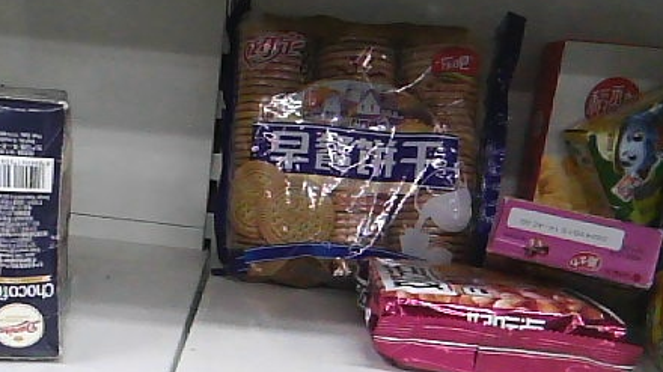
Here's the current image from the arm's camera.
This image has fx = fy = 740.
How many metres is the pink snack packet from the camera along each axis? The axes are x right, y down, z forward; give signed x, y, z. (0.110, 0.012, 0.360)
